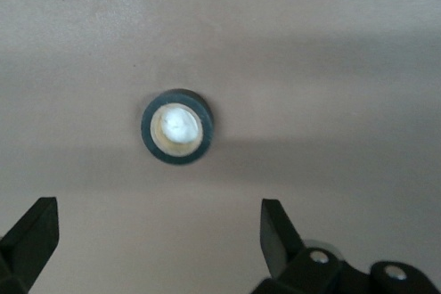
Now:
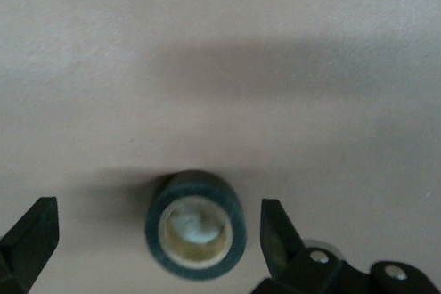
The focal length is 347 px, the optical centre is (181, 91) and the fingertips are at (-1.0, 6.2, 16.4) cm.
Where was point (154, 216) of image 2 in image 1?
[147, 117]
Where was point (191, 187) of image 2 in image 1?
[174, 97]
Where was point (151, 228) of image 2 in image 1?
[145, 126]
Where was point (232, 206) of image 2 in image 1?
[203, 112]
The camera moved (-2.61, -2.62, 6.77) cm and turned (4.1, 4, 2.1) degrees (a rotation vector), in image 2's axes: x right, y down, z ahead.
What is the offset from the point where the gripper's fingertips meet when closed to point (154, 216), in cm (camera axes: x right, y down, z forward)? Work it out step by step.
Same point in image 1: (147, 117)
Lens distortion: small
Without the rotation = (147, 117) rotated by (-4.1, -4, -2.1) degrees = (123, 144)
Shift in y = 144 − 216 = -72 px
Pixels from centre = 144 − 91 = 53 px
Depth = (focal length × move down − pixels from centre × move ahead) / shift = (347 × (-2.62) − 53 × 6.77) / (-72) = (-909.14 − 358.81) / (-72) = -1267.95 / (-72) = 17.6 cm
Right of the camera = (x − centre x) × depth / focal length = (154 − 181) × 17.6 / 347 = -1.4 cm
Down from the camera = (y − centre y) × depth / focal length = (216 − 91) × 17.6 / 347 = 6.3 cm
From the fingertips = (right, down, depth) − fingertips = (-1.4, 6.3, 17.6) − (-1.0, 6.2, 16.4) = (-0.4, 0.1, 1.2) cm
Would the fingertips close on that exact spot? maybe
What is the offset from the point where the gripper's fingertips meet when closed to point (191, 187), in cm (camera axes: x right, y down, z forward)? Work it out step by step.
Same point in image 1: (174, 97)
Lens distortion: small
Without the rotation = (174, 97) rotated by (-4.1, -4, -2.1) degrees = (150, 123)
Shift in y = 123 − 187 = -64 px
Pixels from centre = 123 − 91 = 32 px
Depth = (focal length × move down − pixels from centre × move ahead) / shift = (347 × (-2.62) − 32 × 6.77) / (-64) = (-909.14 − 216.64) / (-64) = -1125.78 / (-64) = 17.6 cm
Right of the camera = (x − centre x) × depth / focal length = (191 − 181) × 17.6 / 347 = 0.5 cm
Down from the camera = (y − centre y) × depth / focal length = (187 − 91) × 17.6 / 347 = 4.9 cm
From the fingertips = (right, down, depth) − fingertips = (0.5, 4.9, 17.6) − (-1.0, 6.2, 16.4) = (1.5, -1.3, 1.2) cm
Would the fingertips close on that exact spot? maybe
